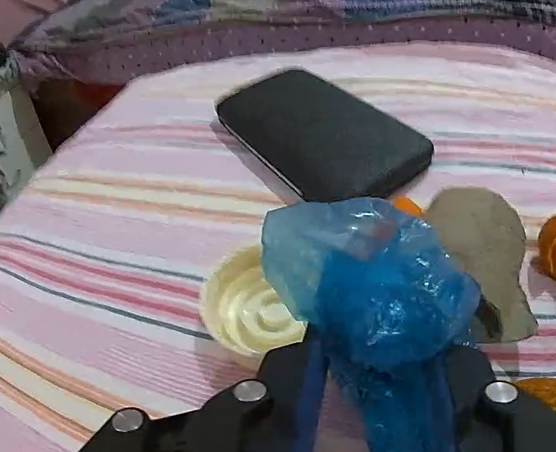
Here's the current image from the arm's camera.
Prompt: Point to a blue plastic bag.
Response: <382, 303>

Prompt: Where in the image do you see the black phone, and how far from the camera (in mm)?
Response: <320, 134>, 243 mm

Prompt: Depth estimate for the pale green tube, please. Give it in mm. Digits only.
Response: No pale green tube in view

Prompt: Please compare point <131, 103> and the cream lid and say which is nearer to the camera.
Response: cream lid

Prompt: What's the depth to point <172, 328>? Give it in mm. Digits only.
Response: 176

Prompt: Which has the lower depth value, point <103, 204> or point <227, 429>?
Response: point <227, 429>

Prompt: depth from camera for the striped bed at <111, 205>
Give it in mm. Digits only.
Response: 250

